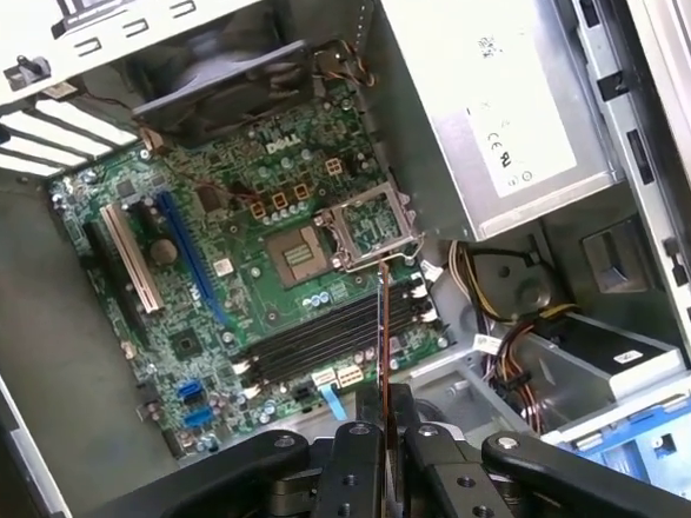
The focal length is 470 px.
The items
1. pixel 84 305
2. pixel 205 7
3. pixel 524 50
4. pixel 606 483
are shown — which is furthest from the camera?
pixel 84 305

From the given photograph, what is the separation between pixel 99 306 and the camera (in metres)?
0.37

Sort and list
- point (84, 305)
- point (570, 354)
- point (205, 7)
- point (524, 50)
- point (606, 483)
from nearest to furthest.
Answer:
point (606, 483) < point (205, 7) < point (524, 50) < point (570, 354) < point (84, 305)

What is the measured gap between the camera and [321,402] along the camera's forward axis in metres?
0.38

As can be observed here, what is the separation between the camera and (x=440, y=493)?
0.08m

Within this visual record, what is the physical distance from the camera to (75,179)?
1.172 ft

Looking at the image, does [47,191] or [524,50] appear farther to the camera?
[47,191]

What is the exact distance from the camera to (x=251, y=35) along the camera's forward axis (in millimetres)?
223

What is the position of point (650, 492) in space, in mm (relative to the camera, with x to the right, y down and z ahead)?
(55, 42, 82)

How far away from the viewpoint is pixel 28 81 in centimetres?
20.4

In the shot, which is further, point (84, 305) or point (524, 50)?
point (84, 305)

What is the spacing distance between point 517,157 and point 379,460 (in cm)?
17.6

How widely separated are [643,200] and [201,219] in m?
0.29

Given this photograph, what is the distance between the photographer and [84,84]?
21.7cm

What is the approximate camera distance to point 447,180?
23.5cm

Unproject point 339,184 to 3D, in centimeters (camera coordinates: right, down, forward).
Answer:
(-0.4, -5.8, 36.4)

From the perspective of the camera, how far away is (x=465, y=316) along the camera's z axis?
0.39 metres

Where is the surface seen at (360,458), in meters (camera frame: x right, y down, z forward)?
(0.003, 0.043, 0.098)

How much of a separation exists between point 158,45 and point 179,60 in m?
0.01

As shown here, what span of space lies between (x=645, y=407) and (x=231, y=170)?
0.31 m

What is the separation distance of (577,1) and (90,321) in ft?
1.19

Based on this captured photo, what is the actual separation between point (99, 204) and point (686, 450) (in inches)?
16.10
